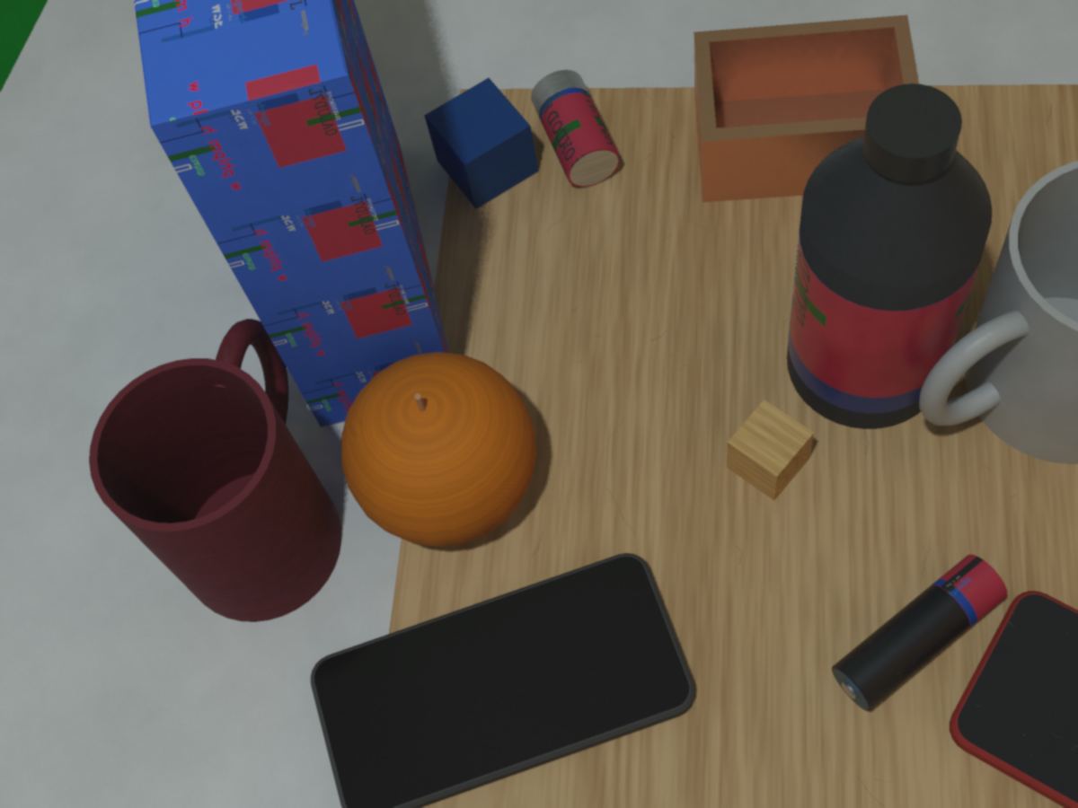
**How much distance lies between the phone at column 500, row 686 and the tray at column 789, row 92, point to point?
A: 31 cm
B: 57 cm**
A

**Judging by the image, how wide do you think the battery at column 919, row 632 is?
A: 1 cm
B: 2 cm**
B

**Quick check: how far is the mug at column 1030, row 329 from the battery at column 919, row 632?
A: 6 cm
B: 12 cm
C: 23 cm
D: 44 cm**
B

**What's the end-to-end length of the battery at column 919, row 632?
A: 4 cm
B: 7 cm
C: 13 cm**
B

